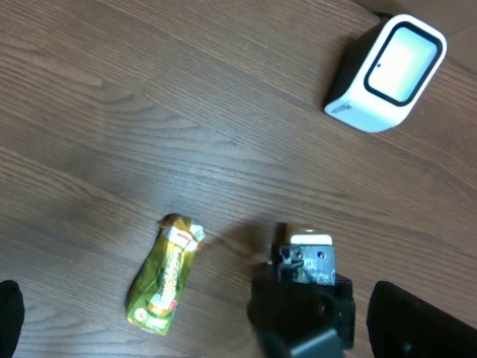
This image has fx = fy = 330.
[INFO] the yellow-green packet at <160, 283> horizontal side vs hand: Left
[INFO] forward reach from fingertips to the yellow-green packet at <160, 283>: 21.8 centimeters
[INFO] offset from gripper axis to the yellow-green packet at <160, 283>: Left: 3.5 centimeters, down: 19.7 centimeters
